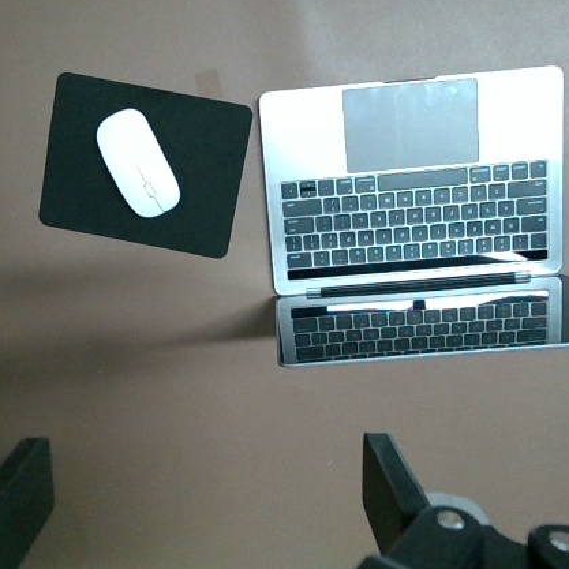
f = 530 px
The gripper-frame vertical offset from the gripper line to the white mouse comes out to 101 mm up.
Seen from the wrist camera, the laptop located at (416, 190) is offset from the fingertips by 187 mm right.
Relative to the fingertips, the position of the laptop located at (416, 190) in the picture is higher.
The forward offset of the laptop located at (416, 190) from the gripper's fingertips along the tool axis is 384 mm.
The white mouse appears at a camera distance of 533 mm.
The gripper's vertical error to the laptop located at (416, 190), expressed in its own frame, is 87 mm up.
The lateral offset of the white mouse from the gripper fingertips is 90 mm left.
